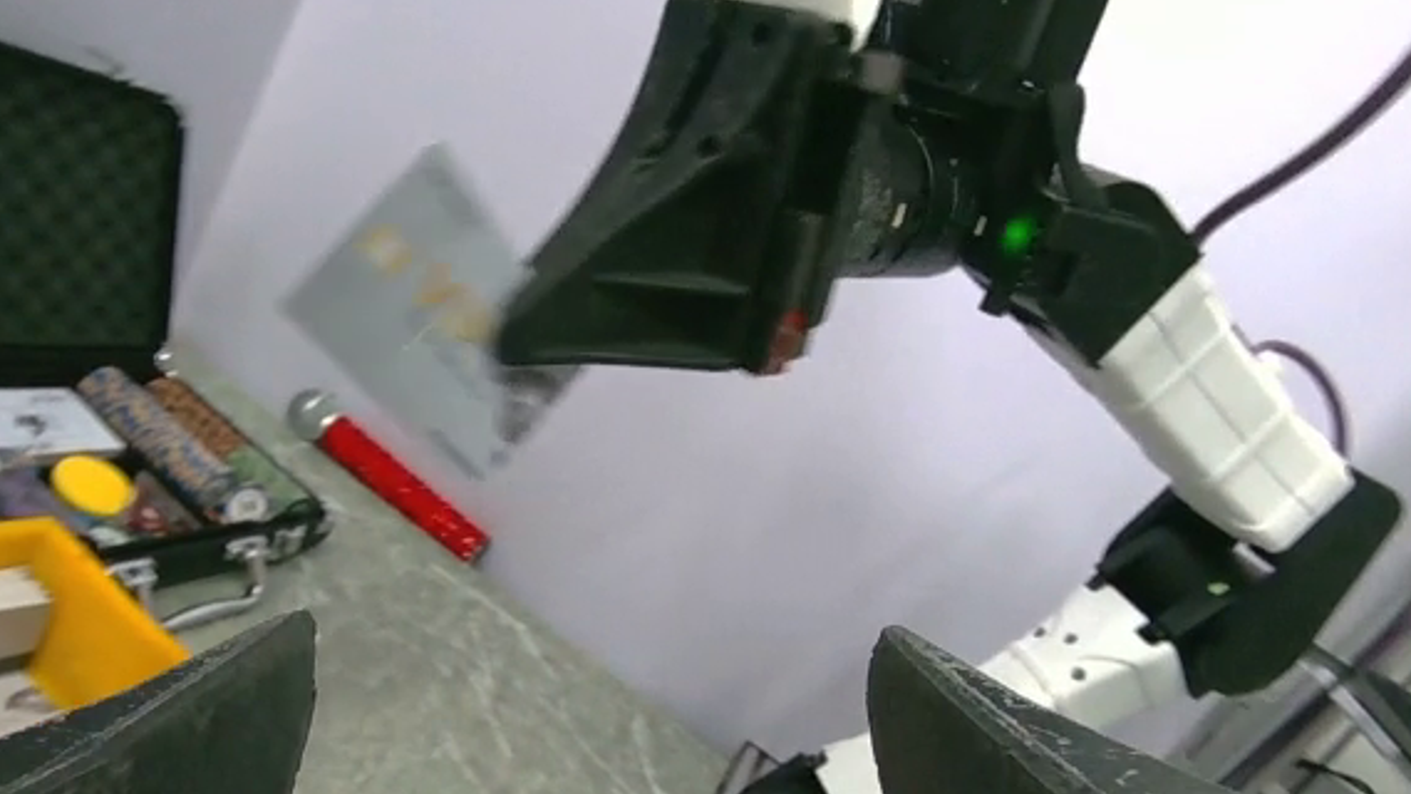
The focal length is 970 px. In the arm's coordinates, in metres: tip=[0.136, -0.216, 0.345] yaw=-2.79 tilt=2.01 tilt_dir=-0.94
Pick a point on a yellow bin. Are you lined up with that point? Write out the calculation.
Yellow bin: pixel (102, 646)
Spot straight below the gripper: below the picture
Offset right in the picture ~ -0.145 m
Offset up in the picture ~ 0.295 m
Picture right, in the arm's axes = (cos(yaw), sin(yaw)) = (cos(-2.79), sin(-2.79)) = (-0.939, -0.344)
Picture up, in the arm's axes = (-sin(yaw), cos(yaw)) = (0.344, -0.939)
Move = offset right * picture right + offset up * picture up = -0.145 * (-0.939, -0.344) + 0.295 * (0.344, -0.939) = (0.238, -0.227) m
Goal = tip + move = (0.136, -0.216) + (0.238, -0.227) = (0.374, -0.443) m
Length of the move = sqrt(0.238**2 + (-0.227)**2) = 0.329 m
Lined up (within 0.02 m)? 0.329 >= 0.02, so no
